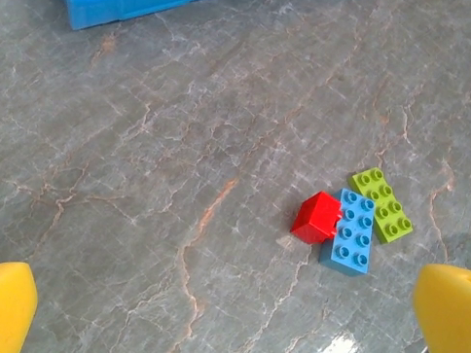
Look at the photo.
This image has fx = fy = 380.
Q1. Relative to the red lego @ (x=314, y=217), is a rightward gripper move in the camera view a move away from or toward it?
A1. toward

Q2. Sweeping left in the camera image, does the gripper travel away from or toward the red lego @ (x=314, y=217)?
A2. away from

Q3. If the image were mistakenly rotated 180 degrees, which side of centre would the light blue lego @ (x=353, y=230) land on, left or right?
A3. left

